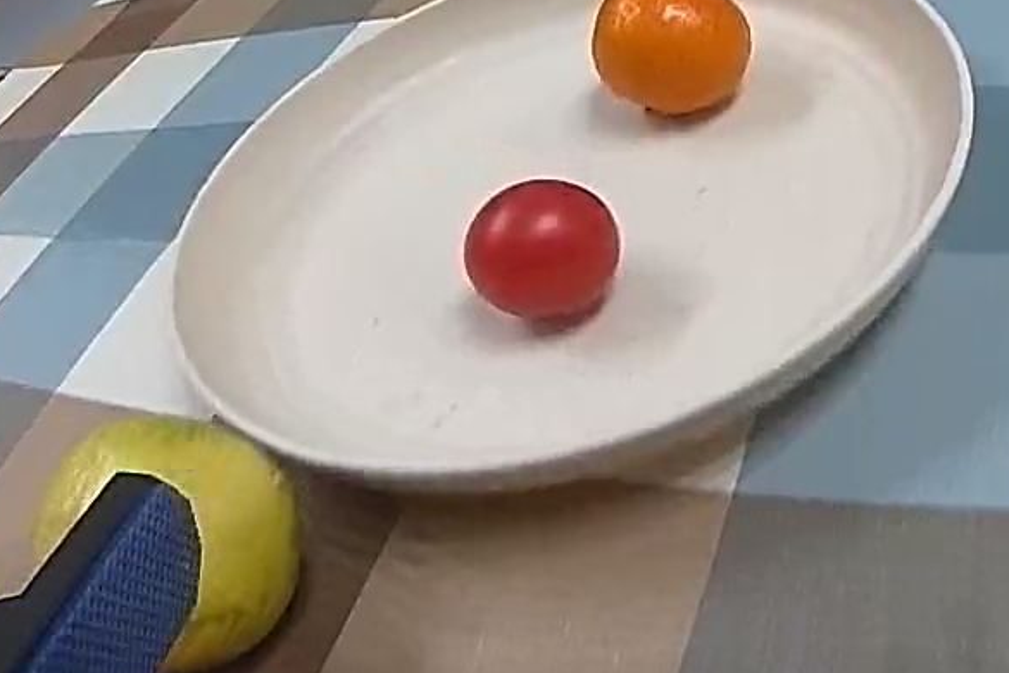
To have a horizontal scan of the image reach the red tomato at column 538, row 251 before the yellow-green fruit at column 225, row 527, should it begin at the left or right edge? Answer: Right
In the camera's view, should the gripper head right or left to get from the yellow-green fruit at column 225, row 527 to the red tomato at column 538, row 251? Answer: Right
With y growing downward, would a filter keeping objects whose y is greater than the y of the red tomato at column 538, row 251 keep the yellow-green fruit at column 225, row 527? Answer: Yes
